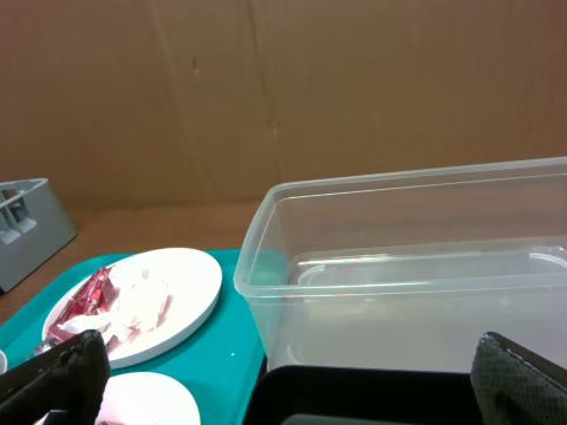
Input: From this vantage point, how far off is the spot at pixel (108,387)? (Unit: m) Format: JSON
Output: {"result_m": 0.277}
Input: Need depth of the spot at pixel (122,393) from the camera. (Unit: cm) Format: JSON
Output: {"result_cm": 27.7}
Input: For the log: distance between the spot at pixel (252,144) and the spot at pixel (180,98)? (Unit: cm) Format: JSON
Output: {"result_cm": 13.5}
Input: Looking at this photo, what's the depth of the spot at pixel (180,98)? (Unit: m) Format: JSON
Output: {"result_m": 0.612}
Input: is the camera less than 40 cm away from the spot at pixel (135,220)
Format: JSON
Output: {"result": false}
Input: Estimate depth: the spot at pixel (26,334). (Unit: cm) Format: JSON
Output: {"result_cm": 42.1}
